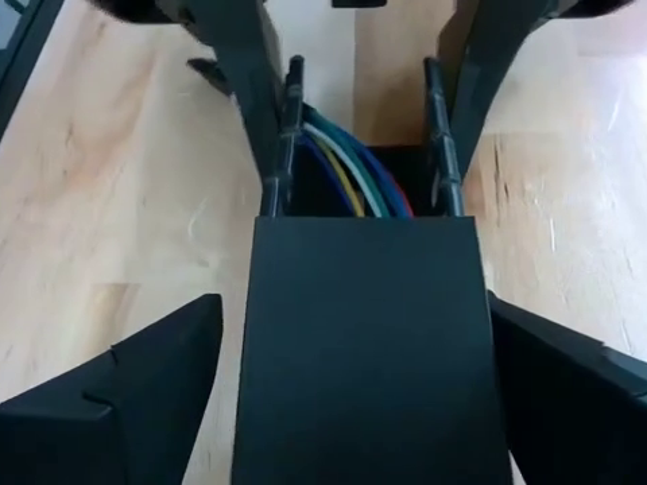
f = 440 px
The camera is separated from the solid black cover at pixel (364, 352) by 7.8 centimetres.
For pixel (558, 193) versus pixel (612, 63), the deeper object is pixel (612, 63).
The camera depth at pixel (468, 196) is 14.9 centimetres.
Between pixel (155, 177) and pixel (477, 256), the one that comes first in depth is pixel (477, 256).
